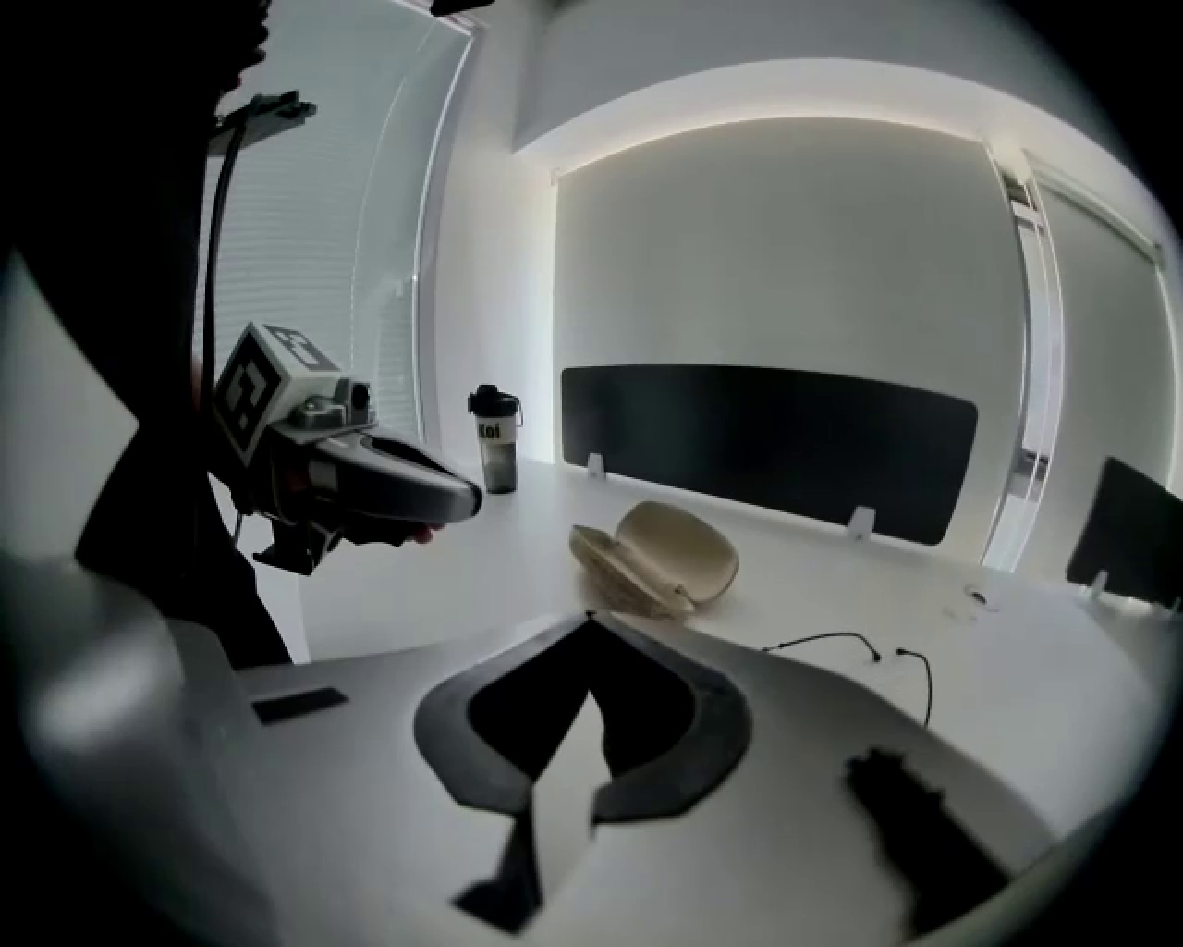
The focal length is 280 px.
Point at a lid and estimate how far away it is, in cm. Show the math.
Location: (490, 402)
Opposite edges: (468, 401), (518, 401)
Apparent span = 518 - 468 = 50 px
True span ≈ 9.5 cm
Distance from the camera = focal length * true span / apparent span = 280 * 9.5 / 50 = 53.2 cm
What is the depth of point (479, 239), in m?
0.626
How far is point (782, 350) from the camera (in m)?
0.516
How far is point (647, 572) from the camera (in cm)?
29.7
